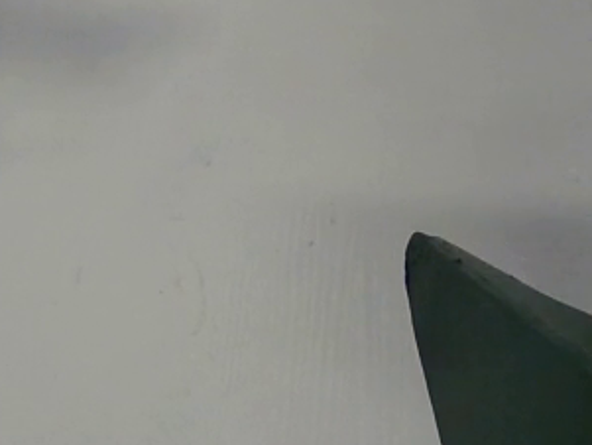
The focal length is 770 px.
Prompt: Point (0, 345) is it farther from camera than point (207, 56)?
Response: yes

Prompt: Please tell me the depth of point (512, 180) as seen from the camera. [mm] Just the number.
Response: 352

Prompt: quick check: point (528, 414) or point (99, 377) closer to cam?
Response: point (528, 414)

Prompt: Length of the straight line joining point (227, 406) and point (207, 56), in mm? Just the number.
Response: 194

Prompt: How far back from the lens is point (81, 201), in mm? Just the number.
Response: 471

Prompt: What depth does the camera see point (227, 406) at, in mm? Just the number.
Response: 413

